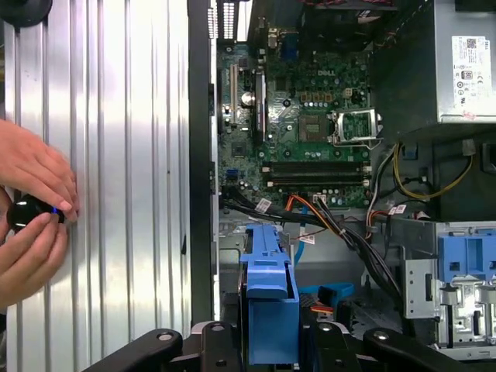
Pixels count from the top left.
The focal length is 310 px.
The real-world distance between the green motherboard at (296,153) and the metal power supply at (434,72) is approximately 19.5 cm.
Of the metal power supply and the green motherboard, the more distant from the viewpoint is the green motherboard.
